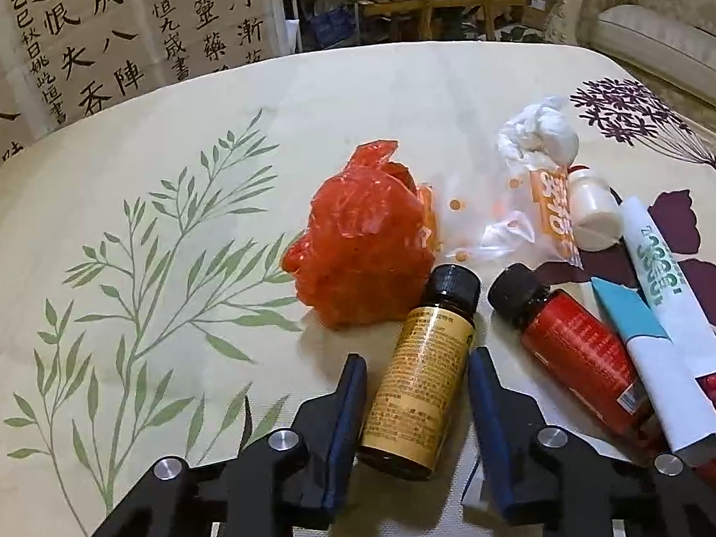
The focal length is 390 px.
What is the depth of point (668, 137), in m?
0.228
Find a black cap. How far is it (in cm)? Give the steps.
Pixel: (516, 295)
Opposite edges: (500, 317), (532, 271)
Size in pixels = sqrt((532 - 500)^2 + (317 - 271)^2) = 56 px
Actual size: about 2.0 cm
Distance = focal length * actual size / size in pixels = 390 * 2.0 / 56 = 13.9 cm
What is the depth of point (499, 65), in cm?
29.2
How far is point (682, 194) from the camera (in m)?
0.189
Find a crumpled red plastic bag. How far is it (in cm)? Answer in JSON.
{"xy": [367, 248], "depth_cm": 11.5}
